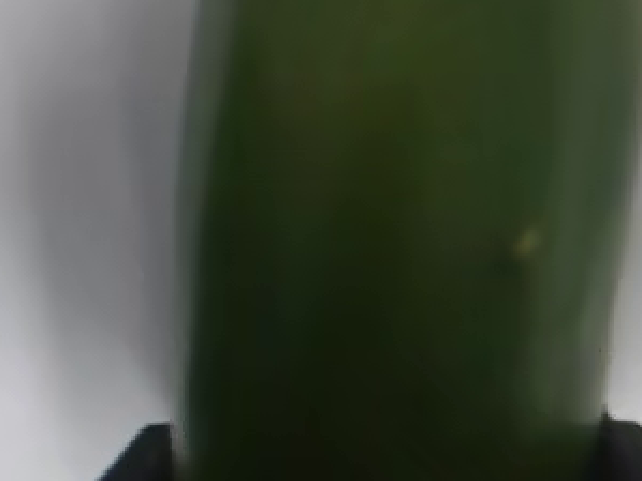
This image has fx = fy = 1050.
(1) Find which of pixel (454,39) and pixel (1,363) lies farther from the camera. Format: JSON
Solution: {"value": "pixel (1,363)"}
(2) Find which of pixel (469,456) and pixel (144,269) lies farther from the camera. Format: JSON
Solution: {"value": "pixel (144,269)"}
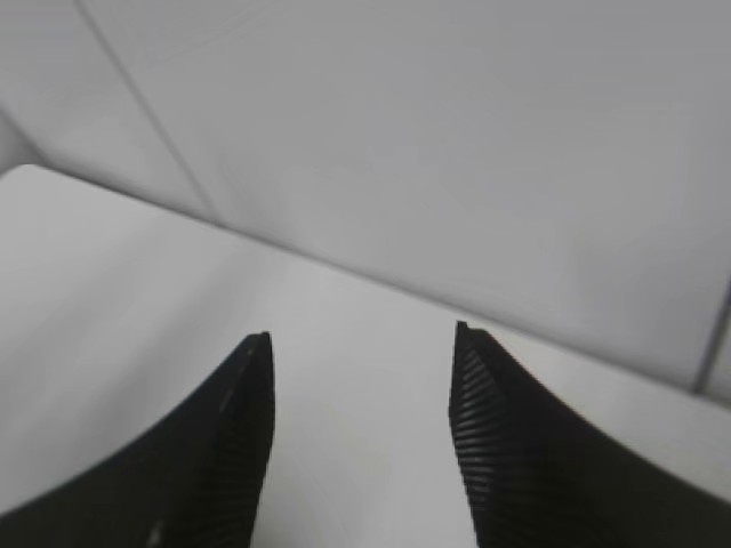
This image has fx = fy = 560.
(3) Find which of pixel (137,313) and pixel (440,182) lies farther from the camera. Format: JSON
Solution: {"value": "pixel (137,313)"}
(4) Find which of pixel (400,220) and pixel (514,386) lies farther from the camera. Format: JSON
Solution: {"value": "pixel (400,220)"}
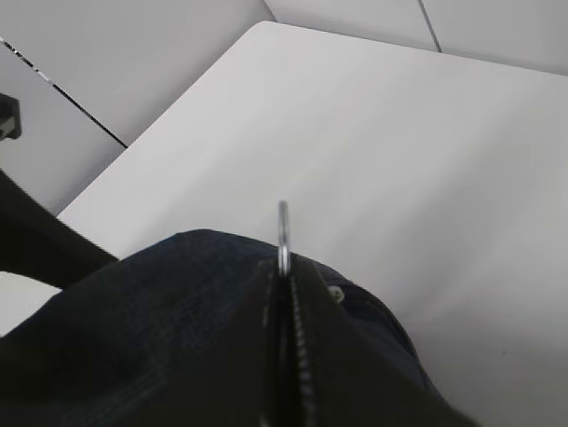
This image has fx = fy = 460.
(5) Find which of pixel (527,131) and pixel (2,27) lies farther from the camera. Format: JSON
Solution: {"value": "pixel (2,27)"}
(6) Find which of pixel (215,221) and pixel (548,103) lies farther from the camera. Format: JSON
Solution: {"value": "pixel (215,221)"}
